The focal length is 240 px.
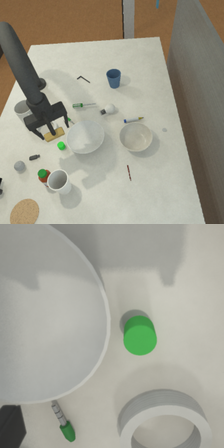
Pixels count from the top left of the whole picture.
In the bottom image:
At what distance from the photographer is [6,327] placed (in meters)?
0.241

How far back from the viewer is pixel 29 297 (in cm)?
22.8

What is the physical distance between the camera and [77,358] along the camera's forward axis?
9.33 inches

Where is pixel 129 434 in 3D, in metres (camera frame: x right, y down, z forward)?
(0.019, 0.105, 0.259)

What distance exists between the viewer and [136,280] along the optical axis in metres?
0.219

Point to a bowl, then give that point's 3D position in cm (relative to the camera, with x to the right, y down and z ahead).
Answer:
(9, 307), at (-9.3, -2.7, 23.3)

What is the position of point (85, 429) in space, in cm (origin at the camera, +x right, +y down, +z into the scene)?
(-3.0, 11.0, 29.1)

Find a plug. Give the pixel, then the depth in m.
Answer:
[64,424], 0.279 m

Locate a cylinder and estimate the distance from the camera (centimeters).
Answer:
(140, 335), 21.1 centimeters

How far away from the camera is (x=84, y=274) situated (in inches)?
7.84

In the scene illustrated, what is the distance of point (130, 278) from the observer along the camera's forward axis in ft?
0.718

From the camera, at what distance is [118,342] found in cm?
24.4

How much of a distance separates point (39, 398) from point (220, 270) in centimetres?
20.5

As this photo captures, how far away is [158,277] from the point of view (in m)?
0.217
